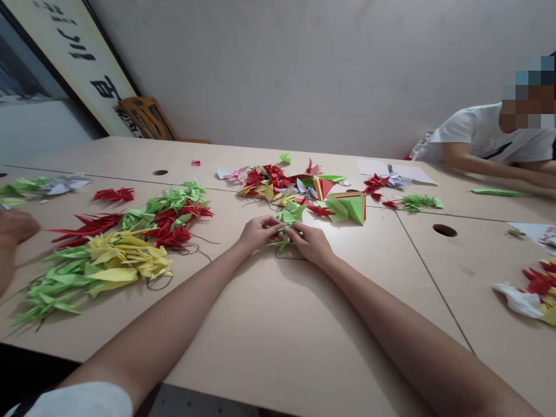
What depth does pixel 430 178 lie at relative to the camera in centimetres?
77.9

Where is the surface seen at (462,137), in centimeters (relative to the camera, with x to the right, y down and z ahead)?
(79.9, -40.5, 80.7)

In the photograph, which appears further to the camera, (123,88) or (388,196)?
(123,88)

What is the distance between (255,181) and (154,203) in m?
0.29

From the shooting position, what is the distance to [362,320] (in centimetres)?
28.2

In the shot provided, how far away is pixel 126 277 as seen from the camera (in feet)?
1.05

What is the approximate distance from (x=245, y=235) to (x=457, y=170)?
104.4 cm

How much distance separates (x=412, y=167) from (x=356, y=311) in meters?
0.90

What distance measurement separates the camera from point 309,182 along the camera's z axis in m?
0.61

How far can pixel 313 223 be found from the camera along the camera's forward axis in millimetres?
491

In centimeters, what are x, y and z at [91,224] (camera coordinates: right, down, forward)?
(-44.6, 5.1, 42.5)

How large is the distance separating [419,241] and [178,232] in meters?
0.58

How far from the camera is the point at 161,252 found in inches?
14.38

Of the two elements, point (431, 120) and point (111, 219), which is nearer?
point (111, 219)

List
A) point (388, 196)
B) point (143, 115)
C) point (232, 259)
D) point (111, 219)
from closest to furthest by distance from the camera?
point (232, 259) < point (111, 219) < point (388, 196) < point (143, 115)

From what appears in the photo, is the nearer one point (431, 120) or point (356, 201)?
point (356, 201)

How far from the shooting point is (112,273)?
1.043ft

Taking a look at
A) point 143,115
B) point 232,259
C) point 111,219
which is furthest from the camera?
point 143,115

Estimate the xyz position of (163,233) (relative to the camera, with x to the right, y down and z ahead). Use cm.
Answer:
(-26.1, 7.5, 40.8)

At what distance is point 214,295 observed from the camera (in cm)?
29.4

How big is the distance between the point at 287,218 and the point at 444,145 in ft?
3.03

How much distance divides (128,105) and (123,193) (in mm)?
1835

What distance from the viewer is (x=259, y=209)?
0.53 meters
